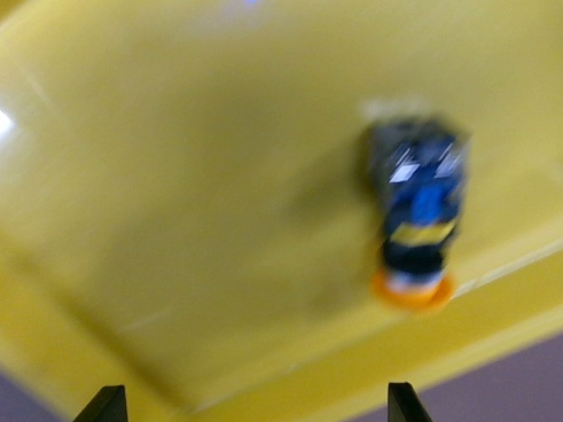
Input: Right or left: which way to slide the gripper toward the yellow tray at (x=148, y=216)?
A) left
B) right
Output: A
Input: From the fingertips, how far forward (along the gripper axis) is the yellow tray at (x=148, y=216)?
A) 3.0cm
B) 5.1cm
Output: B
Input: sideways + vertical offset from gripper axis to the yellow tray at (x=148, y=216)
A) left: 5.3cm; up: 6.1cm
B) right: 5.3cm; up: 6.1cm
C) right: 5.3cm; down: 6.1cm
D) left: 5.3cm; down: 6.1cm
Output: A
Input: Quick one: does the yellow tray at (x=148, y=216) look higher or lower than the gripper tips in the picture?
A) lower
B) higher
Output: B
